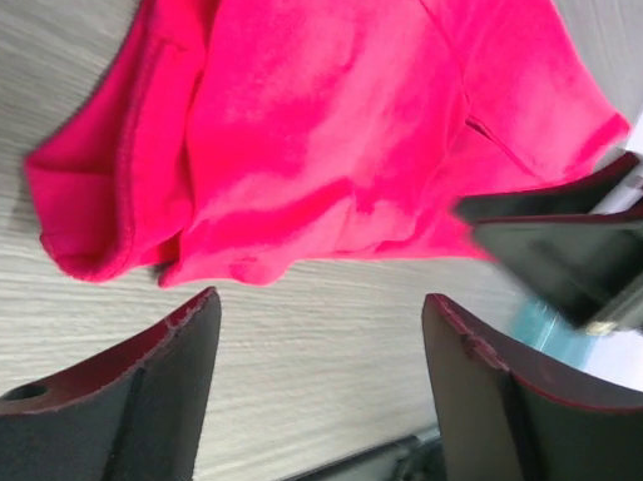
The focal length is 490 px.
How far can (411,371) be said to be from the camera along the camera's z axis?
18.71 inches

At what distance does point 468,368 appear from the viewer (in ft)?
0.33

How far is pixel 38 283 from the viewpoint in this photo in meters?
0.18

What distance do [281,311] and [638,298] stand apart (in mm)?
189

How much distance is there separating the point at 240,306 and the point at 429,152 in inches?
6.03

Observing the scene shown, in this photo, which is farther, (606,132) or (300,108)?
(606,132)

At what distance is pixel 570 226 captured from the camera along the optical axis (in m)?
0.24

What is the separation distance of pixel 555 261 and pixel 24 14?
244 mm

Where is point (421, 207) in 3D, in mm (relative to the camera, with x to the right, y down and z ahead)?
(70, -23, 339)

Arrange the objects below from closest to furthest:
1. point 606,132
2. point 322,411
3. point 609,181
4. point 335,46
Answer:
point 335,46
point 609,181
point 322,411
point 606,132

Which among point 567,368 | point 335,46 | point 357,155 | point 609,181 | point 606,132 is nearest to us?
point 567,368

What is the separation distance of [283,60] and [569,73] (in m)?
0.36

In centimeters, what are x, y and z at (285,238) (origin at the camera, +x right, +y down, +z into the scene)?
(-1.7, -0.1, 22.9)

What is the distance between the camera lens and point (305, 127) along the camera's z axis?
0.719 ft

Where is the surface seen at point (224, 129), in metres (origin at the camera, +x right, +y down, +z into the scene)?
(-0.037, -0.043, 0.190)

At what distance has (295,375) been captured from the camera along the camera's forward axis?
324 mm

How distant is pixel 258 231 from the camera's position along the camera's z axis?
21.7 cm

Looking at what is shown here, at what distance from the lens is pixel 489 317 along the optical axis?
58.9 cm

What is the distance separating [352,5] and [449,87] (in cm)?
11.4

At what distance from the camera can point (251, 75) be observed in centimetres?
18.8

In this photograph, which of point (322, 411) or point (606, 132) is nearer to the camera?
point (322, 411)

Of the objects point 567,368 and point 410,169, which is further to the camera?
point 410,169

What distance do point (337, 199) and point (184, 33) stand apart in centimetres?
11.6
